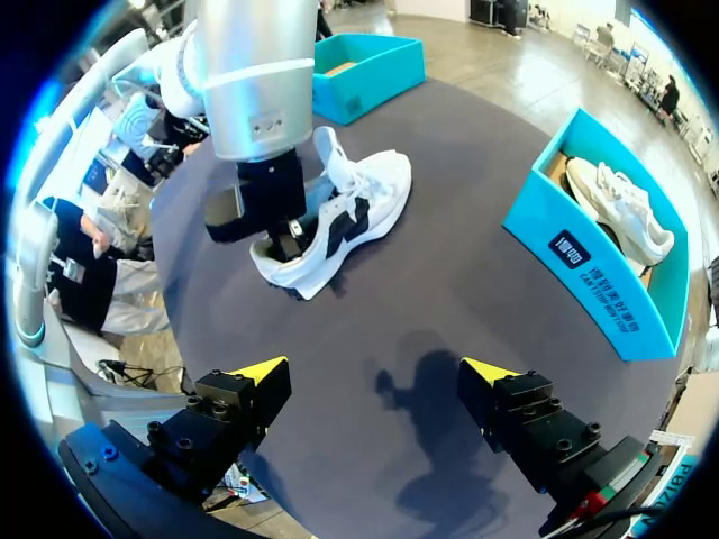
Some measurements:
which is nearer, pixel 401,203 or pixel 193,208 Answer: It looks like pixel 401,203 is nearer.
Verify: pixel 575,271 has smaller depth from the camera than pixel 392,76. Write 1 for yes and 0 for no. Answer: 1
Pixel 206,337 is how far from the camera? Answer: The camera is 14.9 inches from pixel 206,337.
